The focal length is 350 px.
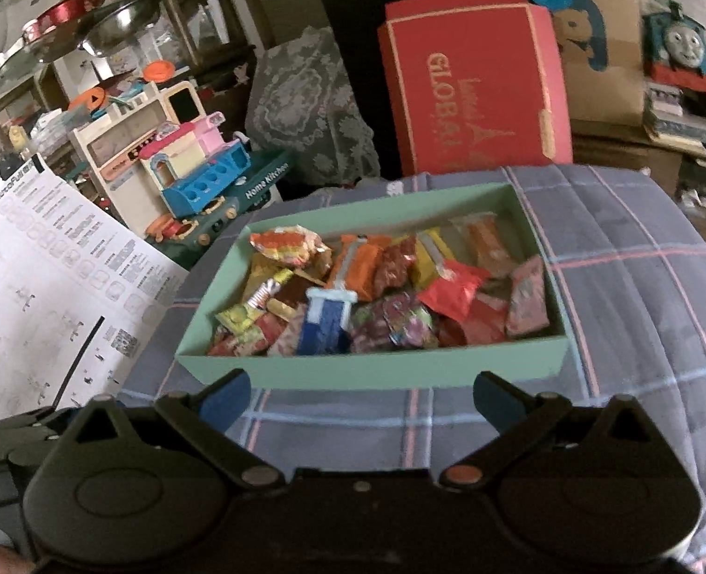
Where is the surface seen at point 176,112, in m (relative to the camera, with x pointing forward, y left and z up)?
(0.849, 0.533, 0.526)

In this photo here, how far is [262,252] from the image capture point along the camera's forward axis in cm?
43.3

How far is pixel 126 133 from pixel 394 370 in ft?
3.104

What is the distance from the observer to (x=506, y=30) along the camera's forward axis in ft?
1.459

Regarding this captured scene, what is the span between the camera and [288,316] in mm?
385

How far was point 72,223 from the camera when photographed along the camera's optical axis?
548 millimetres

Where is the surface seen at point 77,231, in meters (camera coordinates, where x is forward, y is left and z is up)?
(0.550, 0.580, 0.118)

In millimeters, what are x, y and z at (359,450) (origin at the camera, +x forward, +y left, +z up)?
(273, -5, -139)

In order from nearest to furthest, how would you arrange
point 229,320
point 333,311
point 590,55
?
1. point 333,311
2. point 229,320
3. point 590,55

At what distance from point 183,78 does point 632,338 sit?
1.333 meters

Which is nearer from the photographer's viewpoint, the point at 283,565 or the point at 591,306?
the point at 283,565

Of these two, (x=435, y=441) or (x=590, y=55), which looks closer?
(x=435, y=441)

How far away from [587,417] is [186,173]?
3.357 feet

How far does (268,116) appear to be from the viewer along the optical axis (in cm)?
106.3

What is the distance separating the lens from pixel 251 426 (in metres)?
0.319

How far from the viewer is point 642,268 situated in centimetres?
29.4

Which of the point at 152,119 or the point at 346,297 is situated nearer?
the point at 346,297

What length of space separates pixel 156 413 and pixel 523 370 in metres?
0.268

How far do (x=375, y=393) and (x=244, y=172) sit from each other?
3.070 feet

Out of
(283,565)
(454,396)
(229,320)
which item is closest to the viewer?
(283,565)

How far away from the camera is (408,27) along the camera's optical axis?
20.19 inches

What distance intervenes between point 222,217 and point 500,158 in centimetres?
67.6

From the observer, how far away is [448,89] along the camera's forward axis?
1.799 ft
